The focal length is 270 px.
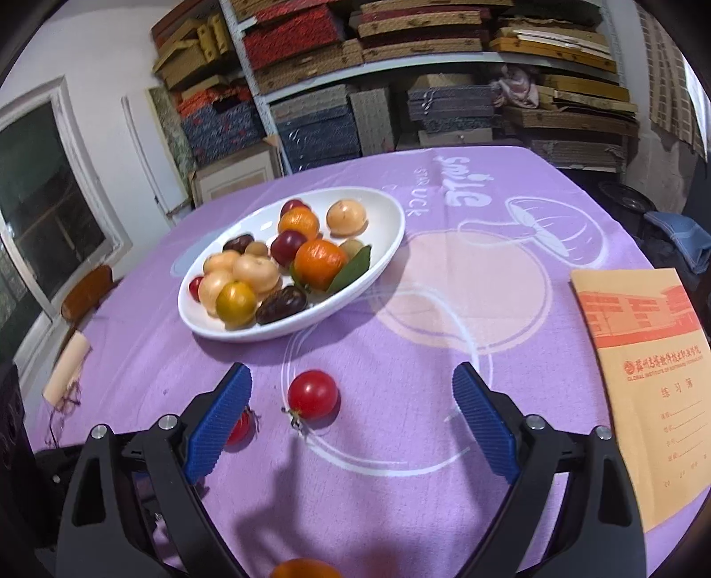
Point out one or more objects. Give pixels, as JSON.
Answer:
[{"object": "orange exercise book", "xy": [653, 369]}, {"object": "wooden chair", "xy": [87, 291]}]

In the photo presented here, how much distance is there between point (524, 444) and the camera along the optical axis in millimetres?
61

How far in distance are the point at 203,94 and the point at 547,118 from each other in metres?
1.826

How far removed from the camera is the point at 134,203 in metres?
1.097

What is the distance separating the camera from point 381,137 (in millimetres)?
1168

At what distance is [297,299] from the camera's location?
0.652 feet

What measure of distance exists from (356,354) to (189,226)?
2.099 ft

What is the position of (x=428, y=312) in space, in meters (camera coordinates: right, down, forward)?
(0.060, 0.014, 0.205)

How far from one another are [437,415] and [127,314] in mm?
491

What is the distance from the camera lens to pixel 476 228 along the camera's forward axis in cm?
27.3

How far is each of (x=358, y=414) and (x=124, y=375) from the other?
29.4cm

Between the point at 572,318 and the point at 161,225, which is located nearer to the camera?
the point at 572,318

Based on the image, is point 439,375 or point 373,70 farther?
point 373,70

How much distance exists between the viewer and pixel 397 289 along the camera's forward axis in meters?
0.233

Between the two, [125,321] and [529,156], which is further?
[529,156]

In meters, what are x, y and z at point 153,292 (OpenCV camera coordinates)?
(-0.342, -0.002, 0.384)

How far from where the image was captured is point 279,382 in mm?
192

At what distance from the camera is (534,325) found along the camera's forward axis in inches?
6.55
